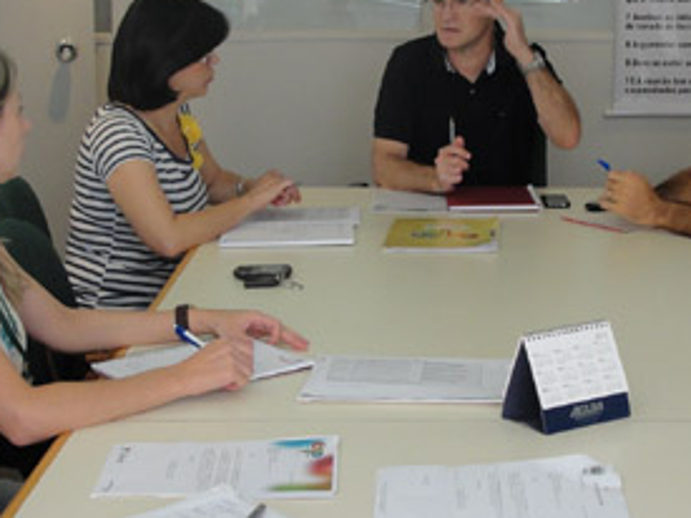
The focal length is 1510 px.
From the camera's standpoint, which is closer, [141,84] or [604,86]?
[141,84]

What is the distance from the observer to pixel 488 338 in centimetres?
267

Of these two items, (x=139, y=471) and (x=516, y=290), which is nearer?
(x=139, y=471)

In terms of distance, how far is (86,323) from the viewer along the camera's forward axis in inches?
109

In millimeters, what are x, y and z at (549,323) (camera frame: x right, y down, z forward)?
(375, 118, 2777)

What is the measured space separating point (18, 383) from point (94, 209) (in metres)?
1.33

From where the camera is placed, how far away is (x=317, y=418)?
2.25 metres

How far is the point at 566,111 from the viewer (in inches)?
169

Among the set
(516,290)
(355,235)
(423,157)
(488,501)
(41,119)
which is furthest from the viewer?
(41,119)

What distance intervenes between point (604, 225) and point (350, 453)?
1.78 metres

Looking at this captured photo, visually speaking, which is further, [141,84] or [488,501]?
[141,84]

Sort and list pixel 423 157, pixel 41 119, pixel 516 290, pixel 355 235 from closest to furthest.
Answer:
pixel 516 290 → pixel 355 235 → pixel 423 157 → pixel 41 119

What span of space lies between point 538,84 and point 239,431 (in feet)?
7.58

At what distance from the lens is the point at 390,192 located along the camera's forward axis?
4.17 meters

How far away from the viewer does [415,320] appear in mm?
2801

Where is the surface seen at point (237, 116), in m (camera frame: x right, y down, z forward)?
(-0.38, -0.50, 5.39)

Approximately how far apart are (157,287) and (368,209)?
0.67m

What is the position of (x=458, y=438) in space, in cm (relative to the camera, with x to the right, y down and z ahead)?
(16, 25, 214)

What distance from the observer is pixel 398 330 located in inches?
107

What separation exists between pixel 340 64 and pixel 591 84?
0.89 m

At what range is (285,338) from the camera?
2608mm

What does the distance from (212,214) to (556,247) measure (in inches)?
31.4

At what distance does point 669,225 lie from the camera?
11.7 feet
